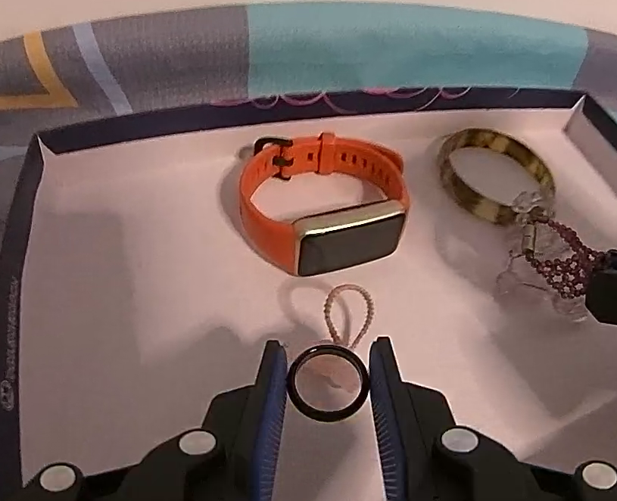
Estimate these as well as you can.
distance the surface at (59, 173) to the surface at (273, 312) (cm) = 11.3
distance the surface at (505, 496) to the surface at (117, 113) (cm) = 25.7
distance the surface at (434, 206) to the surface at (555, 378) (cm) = 9.1
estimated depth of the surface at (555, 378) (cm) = 15.2
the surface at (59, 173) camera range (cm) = 18.1
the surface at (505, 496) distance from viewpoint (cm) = 6.3
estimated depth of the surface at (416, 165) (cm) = 21.5
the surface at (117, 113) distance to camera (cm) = 24.2
